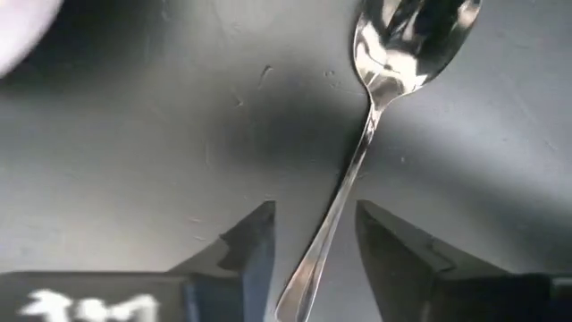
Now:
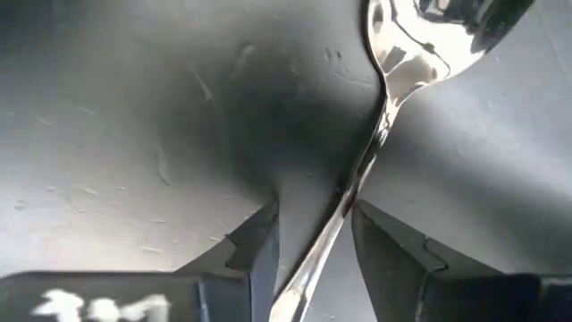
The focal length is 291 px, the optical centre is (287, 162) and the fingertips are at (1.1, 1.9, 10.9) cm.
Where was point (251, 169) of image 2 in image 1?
[271, 161]
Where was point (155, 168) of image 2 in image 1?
[203, 161]
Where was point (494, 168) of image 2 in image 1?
[473, 166]
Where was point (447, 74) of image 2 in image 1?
[413, 88]
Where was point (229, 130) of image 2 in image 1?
[255, 129]
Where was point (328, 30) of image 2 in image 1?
[325, 56]
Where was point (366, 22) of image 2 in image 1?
[352, 50]
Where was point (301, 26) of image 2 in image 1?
[306, 54]
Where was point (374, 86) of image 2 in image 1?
[361, 94]
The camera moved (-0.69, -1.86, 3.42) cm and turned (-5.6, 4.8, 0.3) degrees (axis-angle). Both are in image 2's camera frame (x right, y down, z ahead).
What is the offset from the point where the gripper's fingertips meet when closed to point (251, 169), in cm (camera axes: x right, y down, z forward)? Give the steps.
In image 1: (271, 161)
Lens distortion: small
Corrected for the turn = (271, 161) rotated by (5.6, -4.8, -0.3) degrees = (246, 132)
Disparity in y = 132 − 169 = -37 px
Pixels from centre = 132 − 162 = -30 px
Depth = (focal length × move down − pixels from centre × move ahead) ÷ disparity = (291 × (-1.86) − (-30) × 3.42) ÷ (-37) = (-541.26 − (-102.6)) ÷ (-37) = -438.66 ÷ (-37) = 11.9 cm
Right of the camera = (x − centre x) × depth ÷ focal length = (251 − 287) × 11.9 ÷ 291 = -1.5 cm
Down from the camera = (y − centre y) × depth ÷ focal length = (169 − 162) × 11.9 ÷ 291 = 0.3 cm
From the fingertips = (right, down, depth) − fingertips = (-1.5, 0.3, 11.9) − (1.1, 1.9, 10.9) = (-2.6, -1.6, 1.0) cm
Would closing now pinch that exact spot? maybe
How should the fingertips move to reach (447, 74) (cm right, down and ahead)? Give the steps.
In image 1: (413, 88)
Lens distortion: small
Corrected for the turn = (413, 88) rotated by (5.6, -4.8, -0.3) degrees = (388, 59)
Disparity in x = 388 − 447 = -59 px
Pixels from centre = 388 − 287 = 101 px
Depth = (focal length × move right − pixels from centre × move ahead) ÷ disparity = (291 × (-0.69) − 101 × 3.42) ÷ (-59) = (-200.79 − 345.42) ÷ (-59) = -546.21 ÷ (-59) = 9.3 cm
Right of the camera = (x − centre x) × depth ÷ focal length = (447 − 287) × 9.3 ÷ 291 = 5.1 cm
Down from the camera = (y − centre y) × depth ÷ focal length = (74 − 162) × 9.3 ÷ 291 = -2.8 cm
From the fingertips = (right, down, depth) − fingertips = (5.1, -2.8, 9.3) − (1.1, 1.9, 10.9) = (4.0, -4.7, -1.6) cm
Would closing now pinch that exact spot? no
